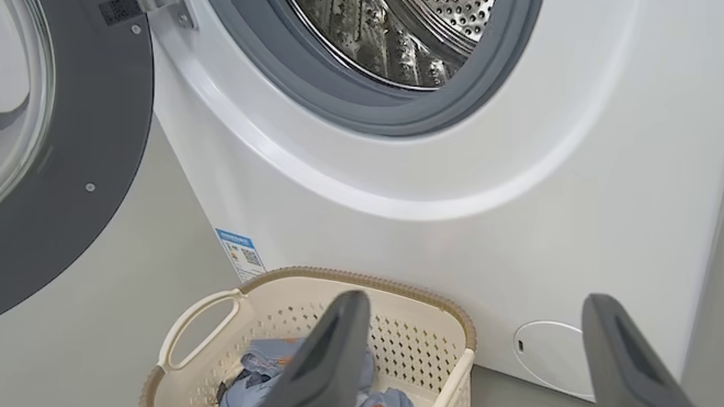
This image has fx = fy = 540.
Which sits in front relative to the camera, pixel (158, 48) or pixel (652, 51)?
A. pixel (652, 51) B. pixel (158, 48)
A.
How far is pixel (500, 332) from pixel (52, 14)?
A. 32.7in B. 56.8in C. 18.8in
C.
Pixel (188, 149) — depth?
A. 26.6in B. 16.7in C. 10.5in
A.
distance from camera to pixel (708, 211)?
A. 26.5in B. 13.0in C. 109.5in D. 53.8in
B.
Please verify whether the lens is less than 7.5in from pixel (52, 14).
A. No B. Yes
A.
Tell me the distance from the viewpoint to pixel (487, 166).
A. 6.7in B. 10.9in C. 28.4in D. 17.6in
D.
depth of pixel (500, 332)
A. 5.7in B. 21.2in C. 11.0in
B.
